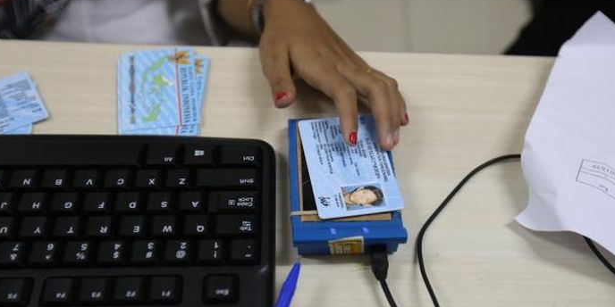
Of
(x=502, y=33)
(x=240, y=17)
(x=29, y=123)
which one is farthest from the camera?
(x=502, y=33)

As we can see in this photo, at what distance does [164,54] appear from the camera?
0.55 meters

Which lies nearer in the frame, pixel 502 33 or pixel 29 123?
pixel 29 123

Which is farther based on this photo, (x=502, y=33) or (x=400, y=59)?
(x=502, y=33)

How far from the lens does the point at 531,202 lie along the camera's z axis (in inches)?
17.6

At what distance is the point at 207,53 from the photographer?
0.55 metres

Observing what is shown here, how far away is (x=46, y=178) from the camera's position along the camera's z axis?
1.34ft

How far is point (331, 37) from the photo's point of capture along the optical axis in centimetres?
55

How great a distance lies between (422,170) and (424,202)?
0.03 meters

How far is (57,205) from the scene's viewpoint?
40 centimetres

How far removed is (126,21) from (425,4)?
1.98 feet

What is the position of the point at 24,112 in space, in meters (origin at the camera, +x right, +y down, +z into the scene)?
(-0.26, -0.04, 0.50)

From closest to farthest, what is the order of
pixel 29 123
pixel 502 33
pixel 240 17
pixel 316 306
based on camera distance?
pixel 316 306
pixel 29 123
pixel 240 17
pixel 502 33

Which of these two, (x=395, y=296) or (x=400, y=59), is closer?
(x=395, y=296)

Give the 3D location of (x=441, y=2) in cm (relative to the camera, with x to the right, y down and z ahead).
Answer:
(26, -30, 108)

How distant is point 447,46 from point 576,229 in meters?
0.66

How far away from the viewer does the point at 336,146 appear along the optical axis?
0.46 meters

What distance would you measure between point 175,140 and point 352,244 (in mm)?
161

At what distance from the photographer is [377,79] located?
49 centimetres

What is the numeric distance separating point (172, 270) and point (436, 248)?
0.20 m

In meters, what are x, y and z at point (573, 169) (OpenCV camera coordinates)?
(0.22, 0.01, 0.45)

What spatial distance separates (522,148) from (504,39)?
588 mm

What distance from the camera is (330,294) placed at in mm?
404
